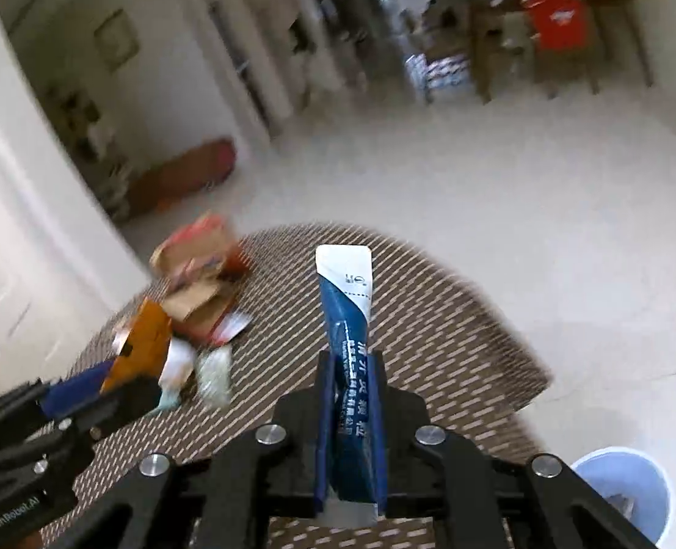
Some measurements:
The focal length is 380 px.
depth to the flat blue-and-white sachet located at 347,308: 0.13 m
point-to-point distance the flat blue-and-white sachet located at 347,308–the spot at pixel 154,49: 3.49 m
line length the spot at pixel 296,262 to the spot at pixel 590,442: 0.82 m
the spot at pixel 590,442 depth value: 0.69 m
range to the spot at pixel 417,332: 0.28 m
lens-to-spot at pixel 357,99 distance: 3.53 m
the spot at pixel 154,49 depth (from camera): 2.55 m
